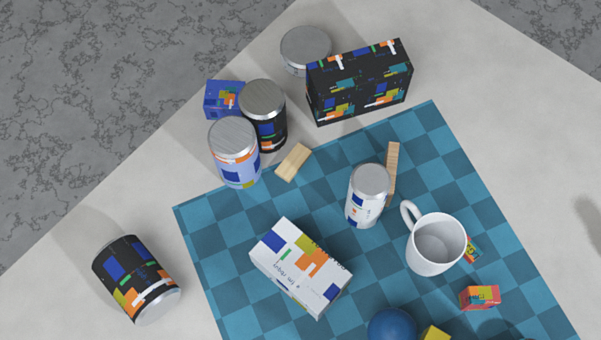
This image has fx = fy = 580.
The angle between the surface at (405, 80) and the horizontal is 90 degrees.
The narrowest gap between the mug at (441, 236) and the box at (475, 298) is 0.033 metres.
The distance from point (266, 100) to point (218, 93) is 0.127 metres.
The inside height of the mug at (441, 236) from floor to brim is 0.083 metres.
